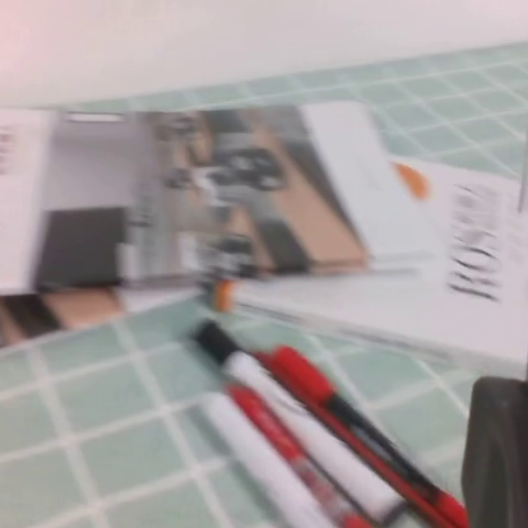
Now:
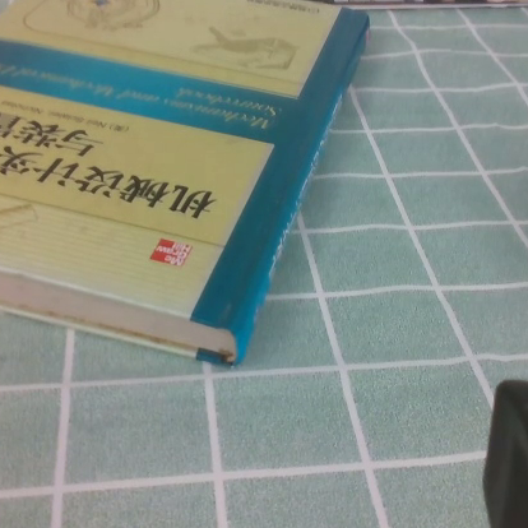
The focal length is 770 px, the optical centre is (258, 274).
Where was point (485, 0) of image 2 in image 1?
[66, 327]
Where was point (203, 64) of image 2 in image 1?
out of view
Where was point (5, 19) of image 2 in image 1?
out of view
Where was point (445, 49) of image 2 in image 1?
[8, 446]
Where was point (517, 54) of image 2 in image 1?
[103, 429]
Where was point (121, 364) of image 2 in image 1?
out of view
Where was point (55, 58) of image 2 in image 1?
out of view
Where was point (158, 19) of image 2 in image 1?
out of view
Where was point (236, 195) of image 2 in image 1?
out of view
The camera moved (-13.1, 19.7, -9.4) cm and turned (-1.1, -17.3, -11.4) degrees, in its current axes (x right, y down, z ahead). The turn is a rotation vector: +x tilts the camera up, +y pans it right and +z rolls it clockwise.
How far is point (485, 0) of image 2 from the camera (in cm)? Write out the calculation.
Same point in image 1: (66, 327)
Lens distortion: small
Without the rotation = (66, 327) rotated by (1.1, 17.3, 11.4) degrees = (296, 296)
Disparity in y = 296 - 0 = 296 px
Pixels from centre = 296 - 274 = 22 px
Depth = (focal length * move down - pixels from centre * move ahead) / disparity = (770 * 19.7 - 22 * (-9.4)) / 296 = (15169 - (-206.8)) / 296 = 15375.8 / 296 = 51.9 cm
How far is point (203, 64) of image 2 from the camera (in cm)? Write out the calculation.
Same point in image 1: out of view, so can't triangulate
Depth ≈ 39.3 cm
